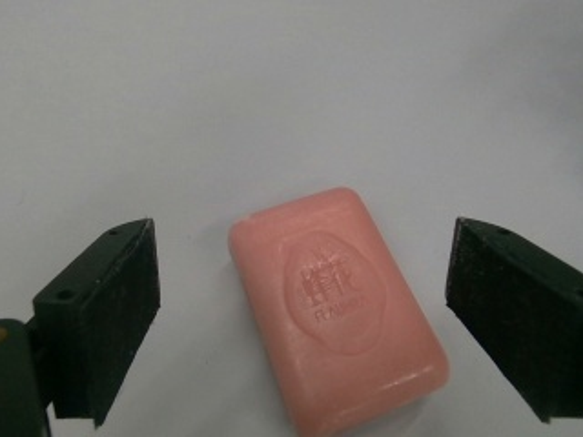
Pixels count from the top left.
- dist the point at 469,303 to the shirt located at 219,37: no shirt in view
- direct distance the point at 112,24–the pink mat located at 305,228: pink mat not visible
